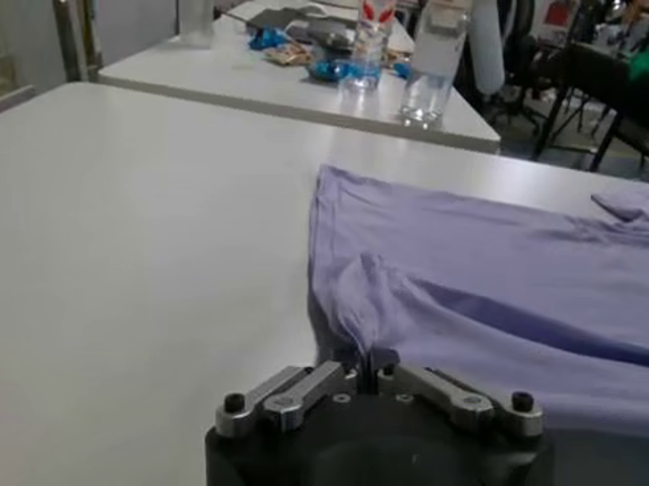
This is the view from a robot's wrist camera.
Q: Is pixel (x=238, y=234) out past 70 centimeters from the camera? Answer yes or no.
A: no
Q: Is the fabric at (x=535, y=285) out past 10 centimeters from the camera? Answer yes or no.
A: yes
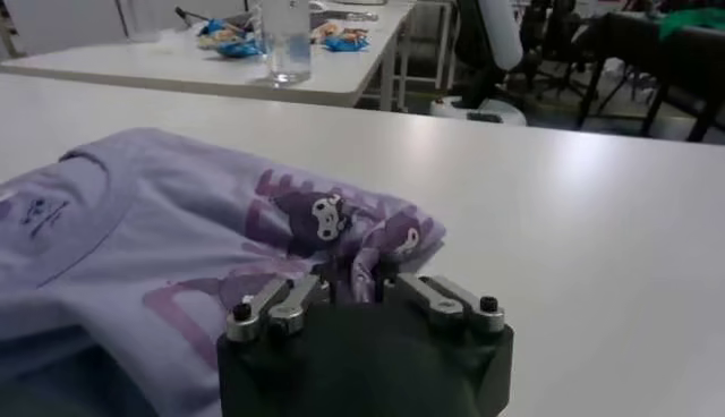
Q: Is pixel (x=228, y=48) out past 50 centimeters from the camera? Answer yes or no.
A: yes
Q: Is pixel (x=305, y=248) out past 14 centimeters from the camera? Answer yes or no.
A: yes
